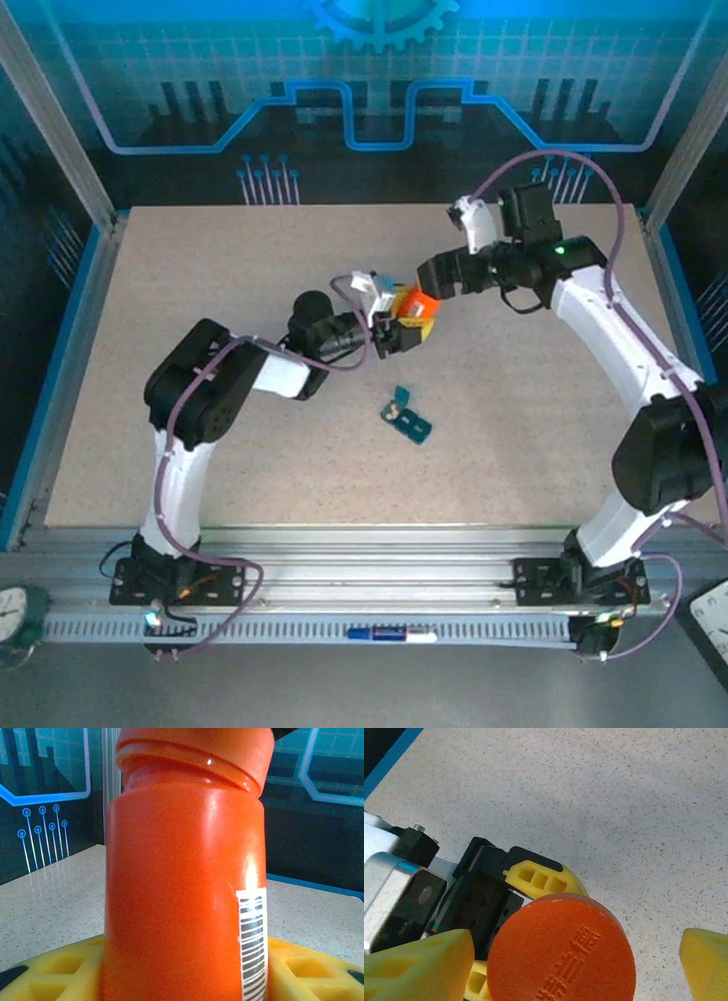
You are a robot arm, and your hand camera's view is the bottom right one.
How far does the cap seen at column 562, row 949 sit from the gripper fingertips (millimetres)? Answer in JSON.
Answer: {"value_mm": 11}
